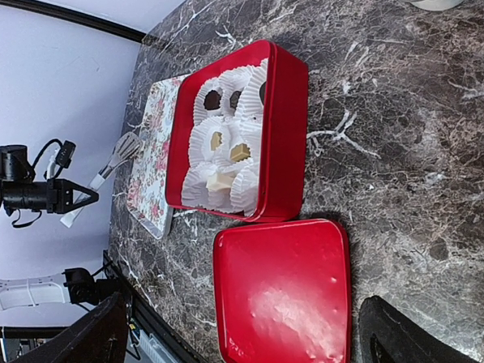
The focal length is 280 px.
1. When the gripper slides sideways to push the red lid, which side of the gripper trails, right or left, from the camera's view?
left
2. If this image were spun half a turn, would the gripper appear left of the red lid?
no
